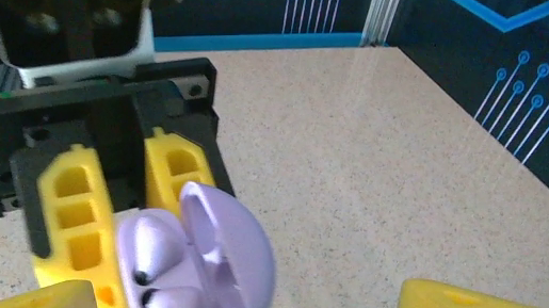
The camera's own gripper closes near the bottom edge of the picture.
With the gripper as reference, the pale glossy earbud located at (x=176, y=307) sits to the left.
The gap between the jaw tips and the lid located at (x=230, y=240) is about 2 cm.
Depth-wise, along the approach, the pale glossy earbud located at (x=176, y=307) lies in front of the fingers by 1 cm.
